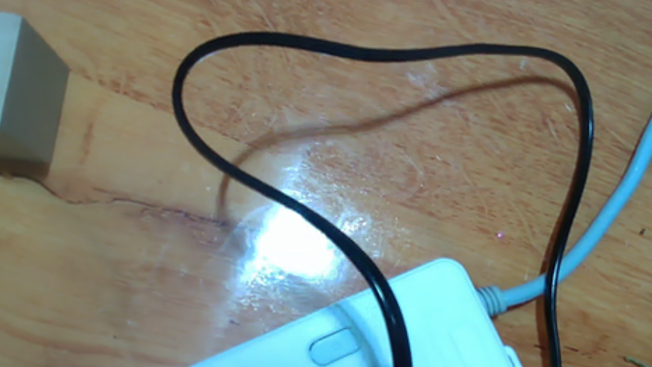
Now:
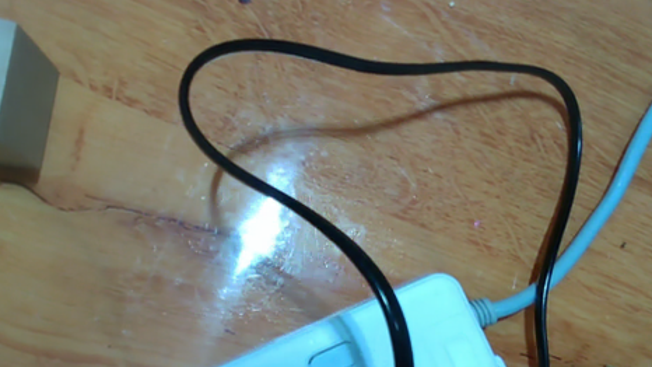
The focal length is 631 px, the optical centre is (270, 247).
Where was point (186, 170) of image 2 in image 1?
[191, 162]
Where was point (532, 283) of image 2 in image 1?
[542, 274]
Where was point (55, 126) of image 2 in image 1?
[64, 121]
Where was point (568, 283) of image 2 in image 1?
[584, 271]
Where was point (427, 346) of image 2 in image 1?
[432, 336]
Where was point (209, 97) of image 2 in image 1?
[214, 89]
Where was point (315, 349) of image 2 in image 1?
[316, 335]
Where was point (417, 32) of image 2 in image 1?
[424, 20]
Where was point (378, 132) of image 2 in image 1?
[384, 120]
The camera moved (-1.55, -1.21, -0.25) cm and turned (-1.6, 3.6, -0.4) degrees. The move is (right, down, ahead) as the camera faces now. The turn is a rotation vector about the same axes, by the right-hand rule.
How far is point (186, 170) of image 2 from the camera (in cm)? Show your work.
In image 1: (191, 162)
Lens distortion: small
Corrected for the turn = (191, 162) rotated by (1.6, -3.6, 0.4) degrees = (151, 142)
Parallax in x = 151 - 186 = -35 px
Pixels from centre = 151 - 270 = -119 px
Depth = (focal length * move right - pixels from centre * move ahead) / parallax = (631 * (-1.55) - (-119) * (-0.25)) / (-35) = (-978.05 - 29.75) / (-35) = -1007.8 / (-35) = 28.8 cm
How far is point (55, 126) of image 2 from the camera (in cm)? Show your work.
In image 1: (64, 121)
Lens distortion: small
Corrected for the turn = (64, 121) rotated by (1.6, -3.6, 0.4) degrees = (19, 98)
Parallax in x = 19 - 55 = -36 px
Pixels from centre = 19 - 270 = -251 px
Depth = (focal length * move right - pixels from centre * move ahead) / parallax = (631 * (-1.55) - (-251) * (-0.25)) / (-36) = (-978.05 - 62.75) / (-36) = -1040.8 / (-36) = 28.9 cm
